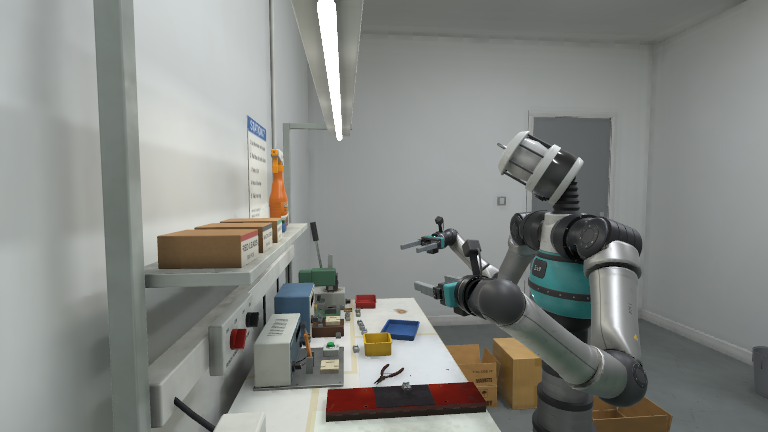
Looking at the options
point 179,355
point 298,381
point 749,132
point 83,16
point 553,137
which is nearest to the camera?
point 83,16

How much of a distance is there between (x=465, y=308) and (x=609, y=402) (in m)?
0.286

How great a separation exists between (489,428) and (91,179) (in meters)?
0.879

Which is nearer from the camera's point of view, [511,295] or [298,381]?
[511,295]

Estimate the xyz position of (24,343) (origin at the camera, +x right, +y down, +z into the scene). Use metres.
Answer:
(-0.362, 0.128, 0.388)

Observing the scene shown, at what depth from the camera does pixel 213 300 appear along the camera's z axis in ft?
3.100

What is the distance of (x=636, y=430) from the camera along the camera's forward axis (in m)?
1.503

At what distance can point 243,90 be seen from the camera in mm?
1243

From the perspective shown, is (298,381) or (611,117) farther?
(611,117)

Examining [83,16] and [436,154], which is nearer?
[83,16]

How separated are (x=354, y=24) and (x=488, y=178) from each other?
10.612ft

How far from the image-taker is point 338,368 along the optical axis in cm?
110.0

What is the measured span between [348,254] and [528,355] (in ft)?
5.932

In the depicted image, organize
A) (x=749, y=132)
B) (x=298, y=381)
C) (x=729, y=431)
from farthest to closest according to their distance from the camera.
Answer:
(x=749, y=132) > (x=729, y=431) > (x=298, y=381)

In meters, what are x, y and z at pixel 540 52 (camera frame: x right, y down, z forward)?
(1.475, -1.541, 3.634)

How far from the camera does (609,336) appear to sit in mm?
682

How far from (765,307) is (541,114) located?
222.6 cm

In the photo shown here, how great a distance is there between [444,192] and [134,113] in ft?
10.770

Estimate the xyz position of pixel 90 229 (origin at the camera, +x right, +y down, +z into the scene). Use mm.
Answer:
(-373, 17, 491)

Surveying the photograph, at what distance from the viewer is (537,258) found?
1031 millimetres

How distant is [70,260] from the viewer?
454mm

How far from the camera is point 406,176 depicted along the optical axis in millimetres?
3581

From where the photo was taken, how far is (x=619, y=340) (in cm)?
66.9
